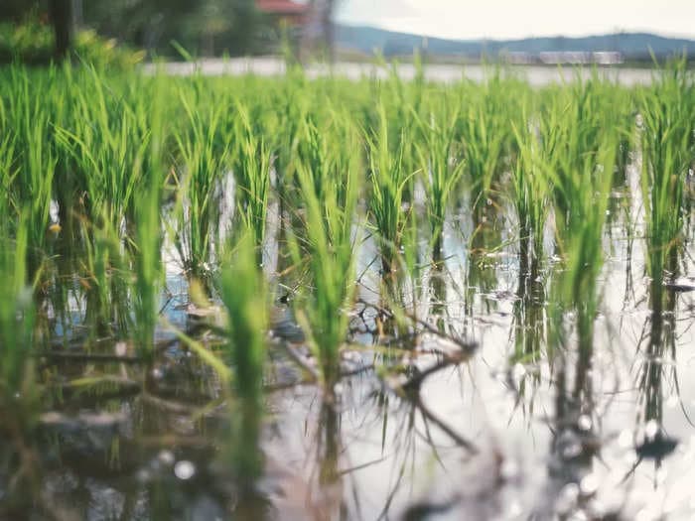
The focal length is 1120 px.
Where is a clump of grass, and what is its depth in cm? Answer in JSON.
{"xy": [580, 210], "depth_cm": 108.4}
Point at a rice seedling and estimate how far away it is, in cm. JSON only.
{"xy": [327, 255], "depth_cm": 94.9}
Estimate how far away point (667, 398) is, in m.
0.957
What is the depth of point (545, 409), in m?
0.933
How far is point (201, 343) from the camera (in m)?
1.048
